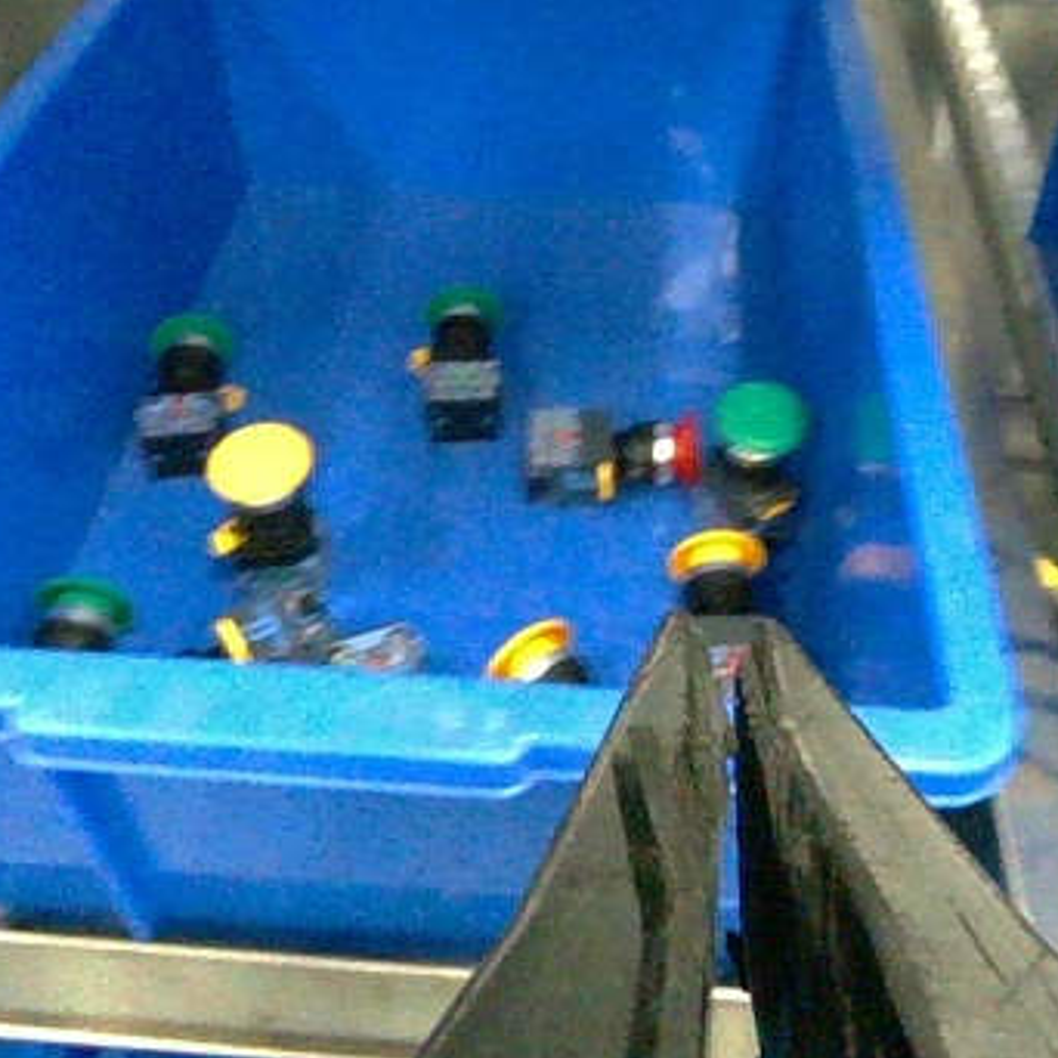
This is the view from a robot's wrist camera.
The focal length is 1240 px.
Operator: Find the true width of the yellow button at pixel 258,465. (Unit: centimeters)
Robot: The yellow button at pixel 258,465 is approximately 4.6 centimeters in width.
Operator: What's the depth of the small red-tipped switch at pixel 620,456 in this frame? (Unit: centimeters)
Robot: In this image, the depth of the small red-tipped switch at pixel 620,456 is roughly 56.7 centimeters.
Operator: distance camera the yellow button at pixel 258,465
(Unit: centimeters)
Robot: Relative to the camera, the yellow button at pixel 258,465 sits at a depth of 51.6 centimeters.
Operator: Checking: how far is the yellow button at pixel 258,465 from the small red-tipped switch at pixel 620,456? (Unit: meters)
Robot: The real-world distance between the yellow button at pixel 258,465 and the small red-tipped switch at pixel 620,456 is approximately 0.160 meters.
